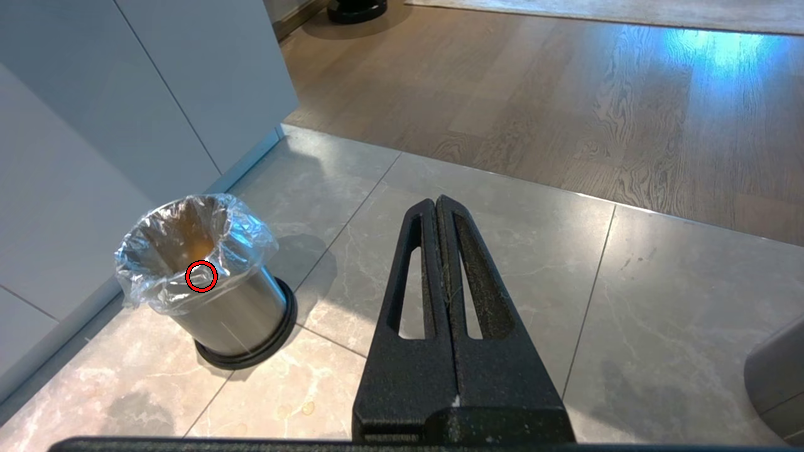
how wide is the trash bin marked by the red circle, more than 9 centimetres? yes
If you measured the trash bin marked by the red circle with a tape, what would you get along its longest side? 36.0 centimetres
